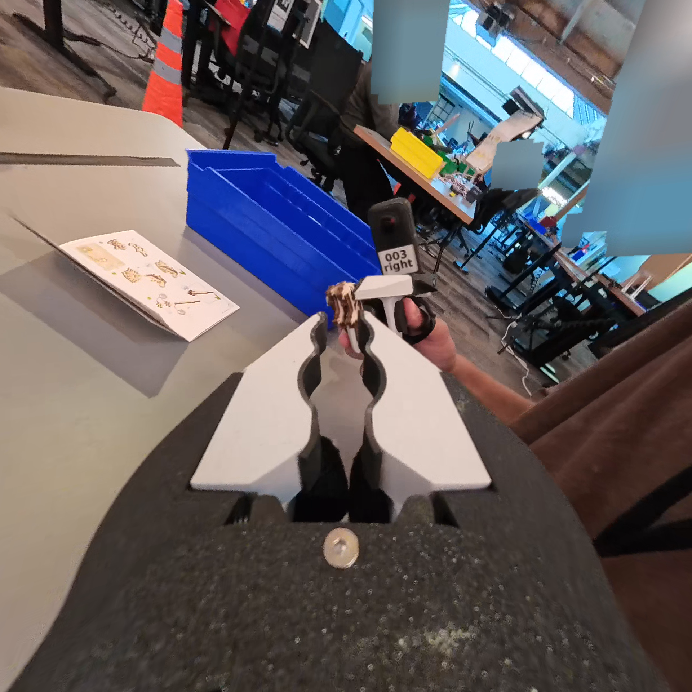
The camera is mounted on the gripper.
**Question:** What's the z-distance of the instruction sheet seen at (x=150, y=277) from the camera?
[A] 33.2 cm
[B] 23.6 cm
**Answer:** A

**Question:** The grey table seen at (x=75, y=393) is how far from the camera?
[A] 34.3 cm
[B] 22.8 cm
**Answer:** B

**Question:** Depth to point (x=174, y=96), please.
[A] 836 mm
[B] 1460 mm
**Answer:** B

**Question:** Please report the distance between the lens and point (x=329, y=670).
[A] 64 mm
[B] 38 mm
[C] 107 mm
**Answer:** B

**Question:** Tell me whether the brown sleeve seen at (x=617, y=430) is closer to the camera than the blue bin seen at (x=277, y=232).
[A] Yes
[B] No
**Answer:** A

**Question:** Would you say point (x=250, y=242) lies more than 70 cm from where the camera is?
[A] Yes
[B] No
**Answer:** B

